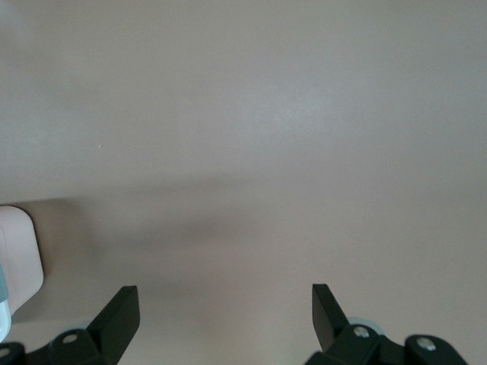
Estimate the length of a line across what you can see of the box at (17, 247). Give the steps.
Actual size ≈ 18.6 cm
Edges: (9, 205), (28, 298)
Size in pixels = sqrt((28 - 9)^2 + (298 - 205)^2) = 95 px
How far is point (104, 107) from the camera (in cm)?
57.5
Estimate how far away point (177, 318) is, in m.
0.643
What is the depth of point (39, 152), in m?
0.587
